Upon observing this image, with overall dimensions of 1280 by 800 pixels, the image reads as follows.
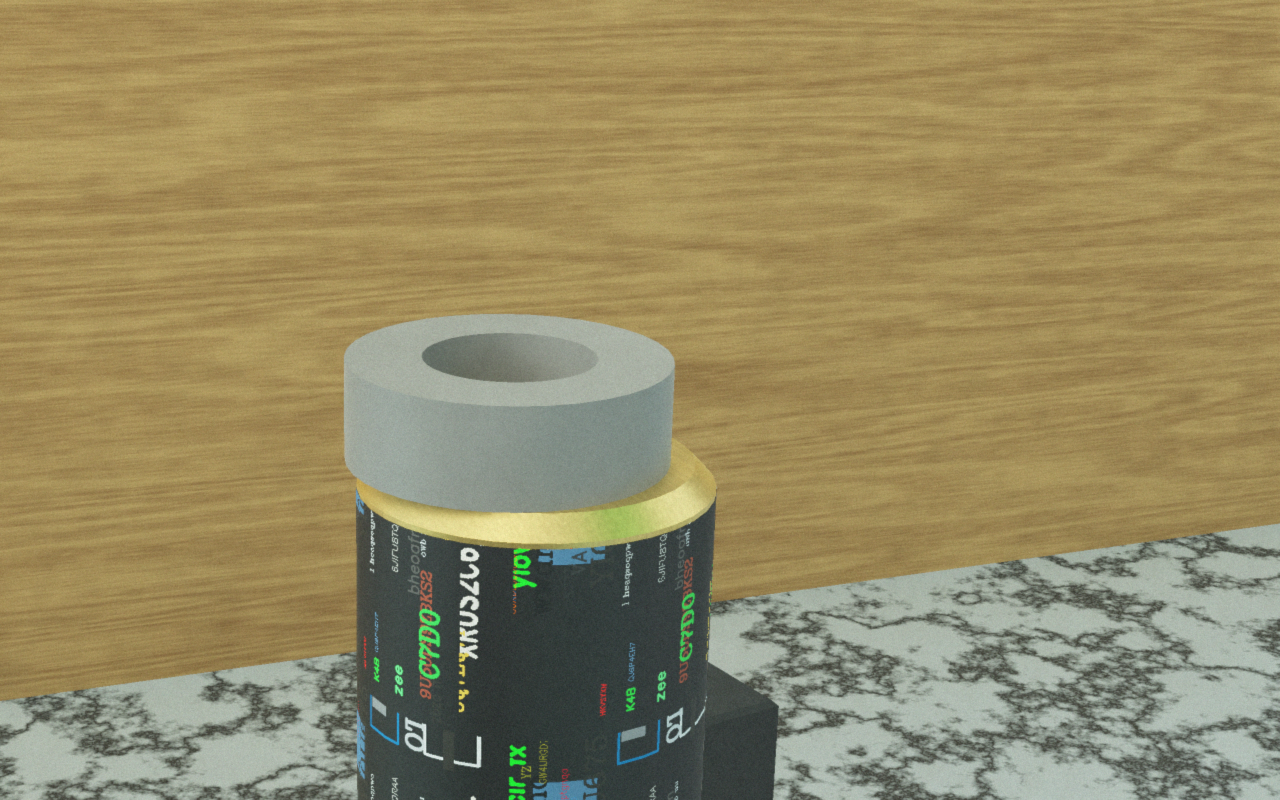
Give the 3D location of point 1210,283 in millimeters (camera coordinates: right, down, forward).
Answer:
(992, -203, 3662)

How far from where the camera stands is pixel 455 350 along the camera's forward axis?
393mm

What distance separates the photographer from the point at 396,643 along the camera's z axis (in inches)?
14.64

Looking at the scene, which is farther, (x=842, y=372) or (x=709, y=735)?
(x=842, y=372)

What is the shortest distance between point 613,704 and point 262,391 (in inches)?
106.46

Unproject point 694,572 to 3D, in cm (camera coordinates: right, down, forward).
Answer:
(1.0, 3.1, 37.6)

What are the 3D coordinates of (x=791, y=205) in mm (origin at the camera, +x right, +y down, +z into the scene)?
(236, -303, 3281)

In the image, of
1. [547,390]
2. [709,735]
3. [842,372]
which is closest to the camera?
[547,390]

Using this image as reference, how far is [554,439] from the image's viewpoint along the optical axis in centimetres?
35.6

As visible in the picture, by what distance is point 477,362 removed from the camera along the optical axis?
0.396 meters

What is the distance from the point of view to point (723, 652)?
3245 millimetres

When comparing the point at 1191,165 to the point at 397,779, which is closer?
the point at 397,779

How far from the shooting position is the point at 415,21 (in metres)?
2.952

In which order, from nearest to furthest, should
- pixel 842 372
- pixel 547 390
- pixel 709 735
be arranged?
1. pixel 547 390
2. pixel 709 735
3. pixel 842 372

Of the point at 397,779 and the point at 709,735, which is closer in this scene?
the point at 397,779

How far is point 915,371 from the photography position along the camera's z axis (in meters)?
3.465

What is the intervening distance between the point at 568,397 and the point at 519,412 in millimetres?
10

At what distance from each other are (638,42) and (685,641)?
277.9cm

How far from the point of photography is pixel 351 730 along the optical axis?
294.5 centimetres

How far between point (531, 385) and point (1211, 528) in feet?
11.900

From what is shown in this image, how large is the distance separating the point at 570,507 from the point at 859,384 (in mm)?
3089

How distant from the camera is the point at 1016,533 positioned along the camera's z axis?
143.61 inches
